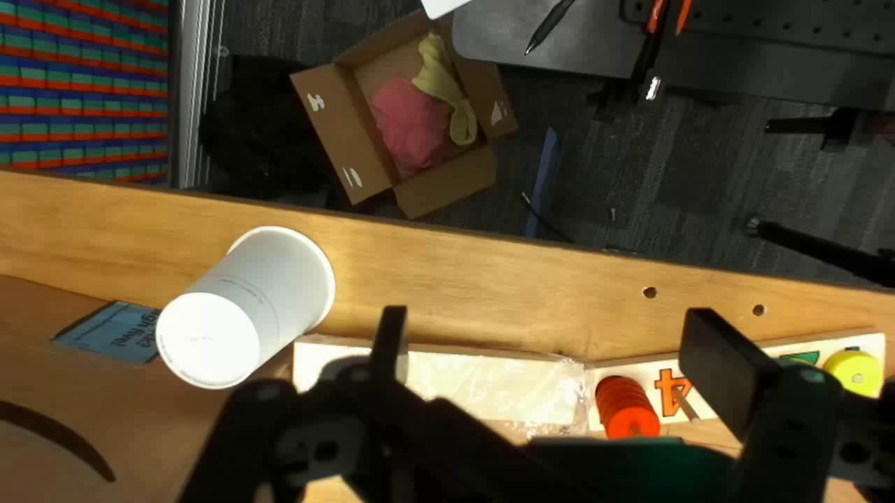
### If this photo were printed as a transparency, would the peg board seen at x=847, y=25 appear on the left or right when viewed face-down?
left

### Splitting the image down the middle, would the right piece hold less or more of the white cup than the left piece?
less

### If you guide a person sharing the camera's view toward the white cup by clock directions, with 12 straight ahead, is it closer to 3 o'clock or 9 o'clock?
9 o'clock

